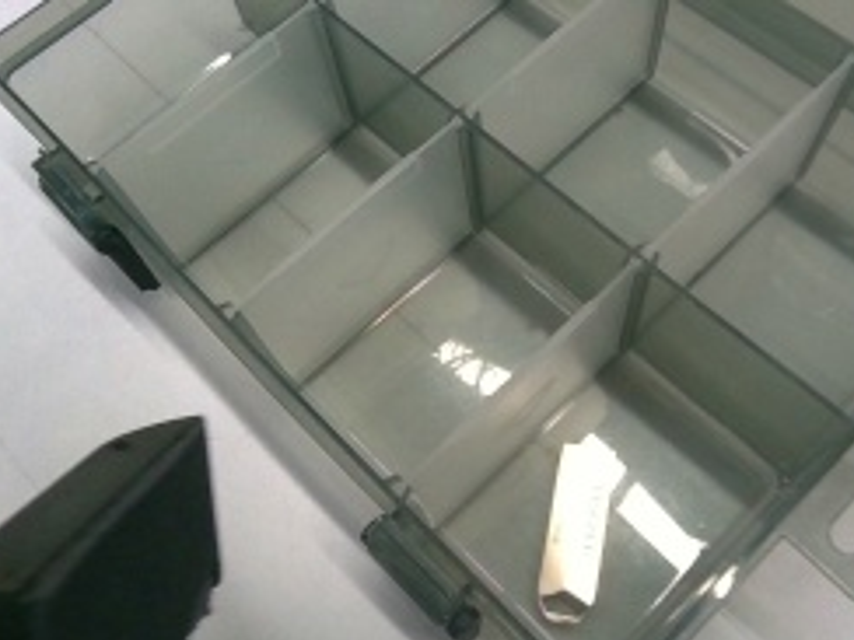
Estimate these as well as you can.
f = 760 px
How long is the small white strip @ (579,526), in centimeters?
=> Approximately 4.2 centimeters.
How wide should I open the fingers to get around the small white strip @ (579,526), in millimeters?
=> Roughly 12 millimeters.
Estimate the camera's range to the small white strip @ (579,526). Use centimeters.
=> Somewhere near 15.9 centimeters.
